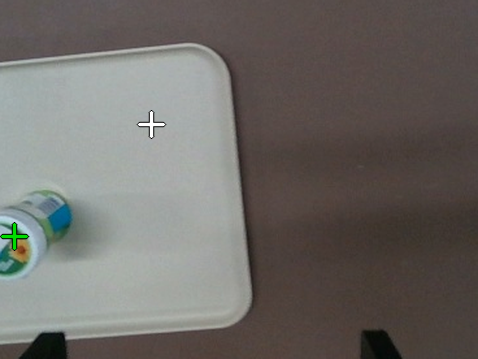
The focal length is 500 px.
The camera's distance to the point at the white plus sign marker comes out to 45.4 centimetres.
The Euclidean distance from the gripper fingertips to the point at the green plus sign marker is 29.1 centimetres.
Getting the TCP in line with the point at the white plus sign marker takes 7.9 centimetres to the left and 4.9 centimetres up.
